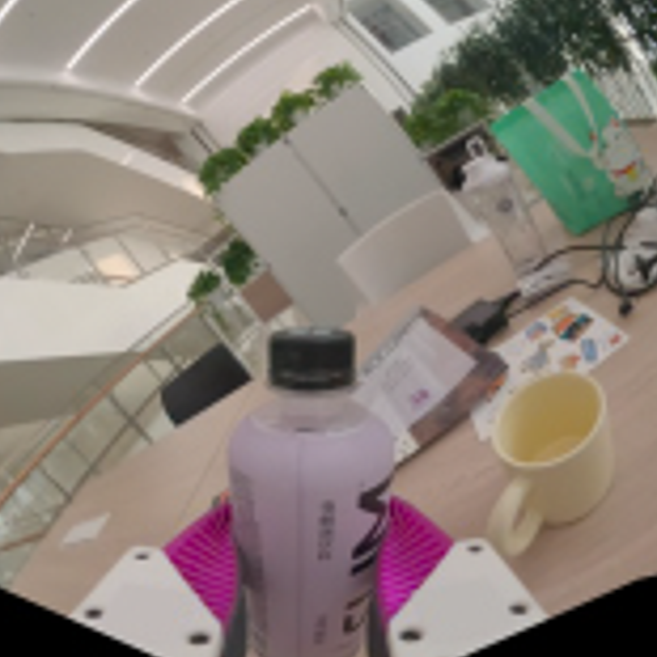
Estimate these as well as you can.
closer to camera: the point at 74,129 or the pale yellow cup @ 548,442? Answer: The pale yellow cup @ 548,442
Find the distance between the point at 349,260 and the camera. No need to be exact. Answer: 1.02 metres
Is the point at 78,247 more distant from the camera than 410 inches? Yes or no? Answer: No
